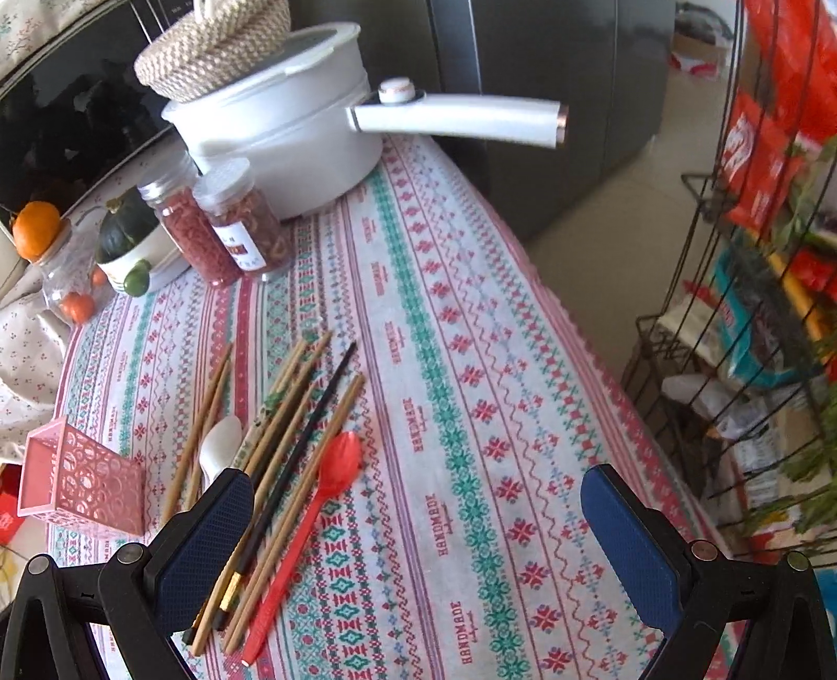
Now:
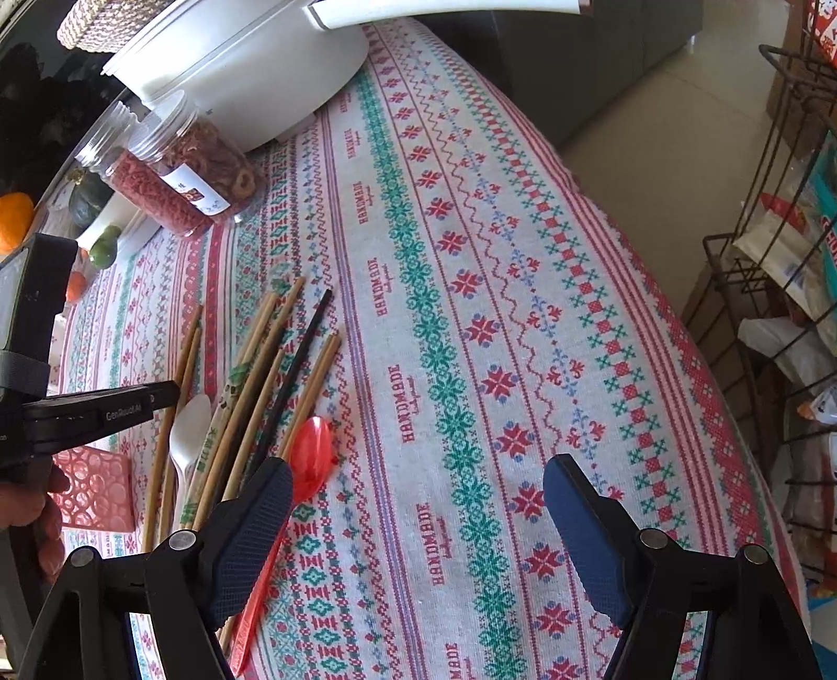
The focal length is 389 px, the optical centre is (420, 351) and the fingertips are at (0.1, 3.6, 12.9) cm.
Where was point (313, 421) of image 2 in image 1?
[345, 435]
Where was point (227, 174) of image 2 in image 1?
[268, 238]
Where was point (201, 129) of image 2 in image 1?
[255, 195]
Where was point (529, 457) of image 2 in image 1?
[507, 459]
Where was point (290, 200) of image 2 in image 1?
[316, 269]
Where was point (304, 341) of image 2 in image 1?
[333, 379]
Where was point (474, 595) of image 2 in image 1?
[472, 560]
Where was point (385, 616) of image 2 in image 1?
[400, 586]
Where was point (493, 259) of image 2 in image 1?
[479, 328]
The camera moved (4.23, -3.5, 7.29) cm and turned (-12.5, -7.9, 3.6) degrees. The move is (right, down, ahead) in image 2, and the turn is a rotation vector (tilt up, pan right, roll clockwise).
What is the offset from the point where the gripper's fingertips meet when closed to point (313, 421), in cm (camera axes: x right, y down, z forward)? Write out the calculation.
Same point in image 1: (345, 435)
Lens distortion: small
Corrected for the turn = (345, 435) rotated by (12.5, 7.9, -3.6) degrees = (403, 351)
Disparity in x = 403 − 313 = 90 px
Pixels from centre = 403 − 420 = -17 px
Depth = (focal length × move right − pixels from centre × move ahead) ÷ disparity = (389 × 4.23 − (-17) × 7.29) ÷ 90 = (1645.47 − (-123.93)) ÷ 90 = 1769.4 ÷ 90 = 19.7 cm
Right of the camera ≈ -5.7 cm
Down from the camera ≈ 3.7 cm
Offset = (right, down, depth) − fingertips = (-5.7, 3.7, 19.7) − (0.1, 3.6, 12.9) = (-5.8, 0.1, 6.8) cm
Is that point where the fingertips would close? no
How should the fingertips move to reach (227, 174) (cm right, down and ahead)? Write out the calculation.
Same point in image 1: (268, 238)
Lens distortion: too large to triangulate
Estimated depth ≈ 24.7 cm
Right of the camera ≈ -14.8 cm
Down from the camera ≈ -13.5 cm
Offset = (right, down, depth) − fingertips = (-14.8, -13.5, 24.7) − (0.1, 3.6, 12.9) = (-14.9, -17.1, 11.8) cm
Is that point where the fingertips would close? no
